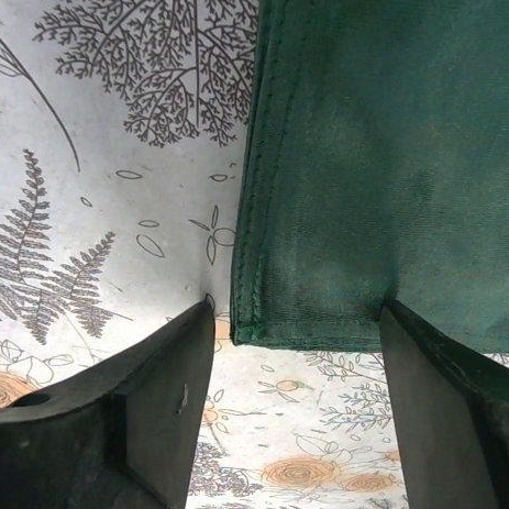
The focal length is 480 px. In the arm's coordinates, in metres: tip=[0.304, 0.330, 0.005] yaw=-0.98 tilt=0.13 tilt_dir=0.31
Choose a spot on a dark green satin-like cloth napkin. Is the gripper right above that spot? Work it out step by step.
Dark green satin-like cloth napkin: pixel (502, 151)
Spot straight below the gripper: (296, 309)
Offset right in the image ≈ 0.049 m
Offset up in the image ≈ 0.056 m
Image right, in the arm's axes = (cos(yaw), sin(yaw)) = (cos(-0.98), sin(-0.98)) = (0.557, -0.830)
Image up, in the arm's axes = (-sin(yaw), cos(yaw)) = (0.830, 0.557)
Move = offset right · image right + offset up · image up = 0.049 · (0.557, -0.830) + 0.056 · (0.830, 0.557) = (0.074, -0.009) m
Target = tip + move = (0.304, 0.330) + (0.074, -0.009) = (0.378, 0.321) m
Length of the move = √(0.074² + (-0.009)²) = 0.075 m
Lined up (within 0.02 m)? 0.075 ≥ 0.02, so no
